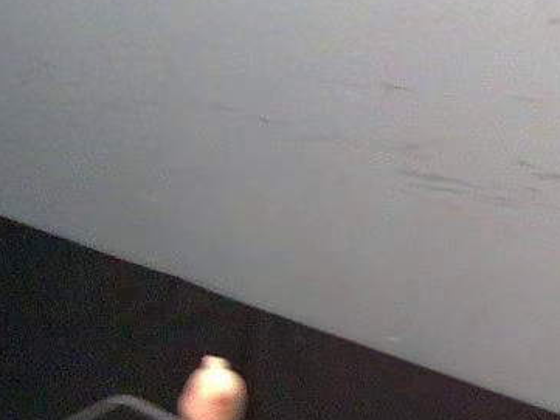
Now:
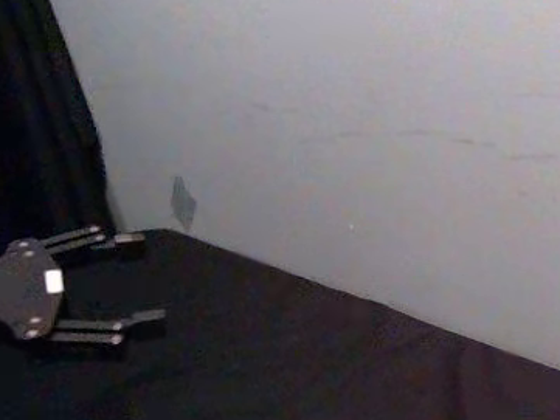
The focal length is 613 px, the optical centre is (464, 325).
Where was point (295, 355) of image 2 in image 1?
[76, 325]
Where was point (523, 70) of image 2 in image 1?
[313, 55]
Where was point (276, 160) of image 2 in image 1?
[63, 124]
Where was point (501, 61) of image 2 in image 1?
[294, 44]
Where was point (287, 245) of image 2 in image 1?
[76, 216]
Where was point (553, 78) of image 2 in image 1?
[340, 65]
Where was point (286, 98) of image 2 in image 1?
[73, 58]
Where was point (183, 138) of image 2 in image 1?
out of view
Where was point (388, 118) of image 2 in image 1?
[184, 90]
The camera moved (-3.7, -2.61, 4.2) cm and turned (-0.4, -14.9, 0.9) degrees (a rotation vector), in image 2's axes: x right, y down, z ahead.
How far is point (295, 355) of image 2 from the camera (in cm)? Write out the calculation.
Same point in image 1: (76, 325)
Lens distortion: small
Without the rotation = (76, 325) rotated by (0.4, 14.9, -0.9) degrees = (272, 325)
Parallax in y = 325 - 355 = -30 px
Pixels from centre = 325 - 325 = 0 px
Depth = (focal length × move down - pixels from centre × move ahead) / parallax = (613 × (-2.61) - 0 × 4.2) / (-30) = (-1599.93 - 0) / (-30) = -1599.93 / (-30) = 53.3 cm
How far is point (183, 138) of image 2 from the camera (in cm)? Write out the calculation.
Same point in image 1: out of view, so can't triangulate
Depth by eye ≈ 74.6 cm
